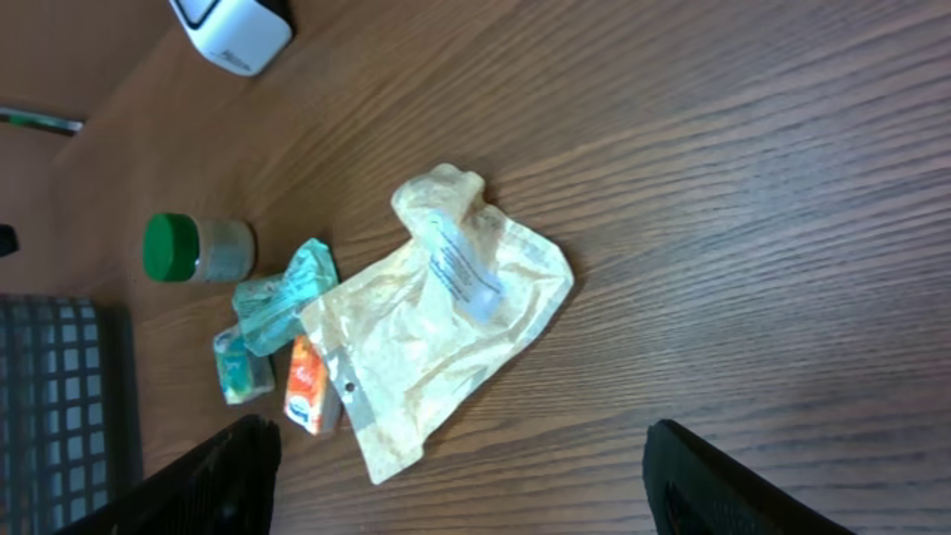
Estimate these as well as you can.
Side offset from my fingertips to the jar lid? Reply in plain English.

About 27.6 centimetres to the left.

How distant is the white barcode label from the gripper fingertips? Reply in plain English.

21.4 centimetres in a straight line.

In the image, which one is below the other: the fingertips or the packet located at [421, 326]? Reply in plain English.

In the image, the fingertips are below the packet located at [421, 326].

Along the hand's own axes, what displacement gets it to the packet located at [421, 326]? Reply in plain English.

You'd move 3.5 centimetres to the left, 10.2 centimetres down and 20.9 centimetres forward.

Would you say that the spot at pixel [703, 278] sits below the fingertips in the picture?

No.

